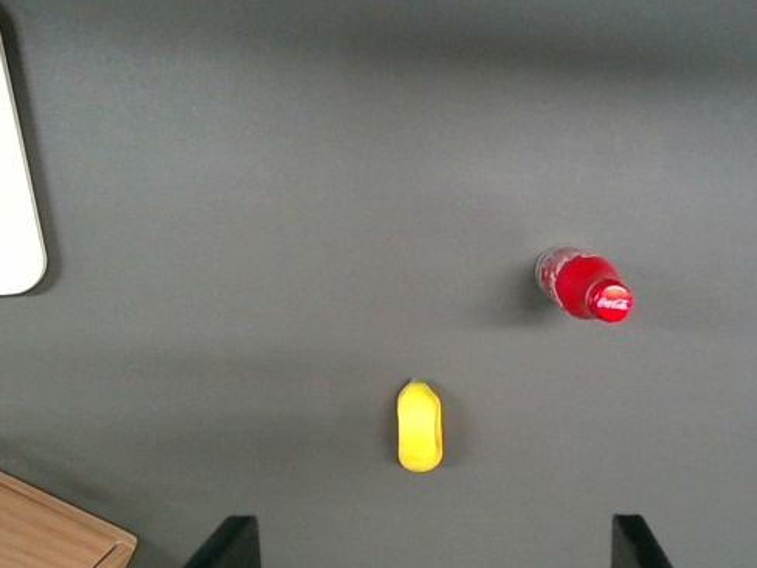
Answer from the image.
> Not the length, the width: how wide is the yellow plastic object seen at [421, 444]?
The physical width of the yellow plastic object seen at [421, 444] comes out to 3.9 cm.
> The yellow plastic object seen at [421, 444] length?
Lengthwise, the yellow plastic object seen at [421, 444] comes in at around 8.6 cm.
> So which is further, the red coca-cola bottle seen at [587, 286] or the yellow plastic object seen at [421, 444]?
Between the red coca-cola bottle seen at [587, 286] and the yellow plastic object seen at [421, 444], the more distant from the lens is the yellow plastic object.
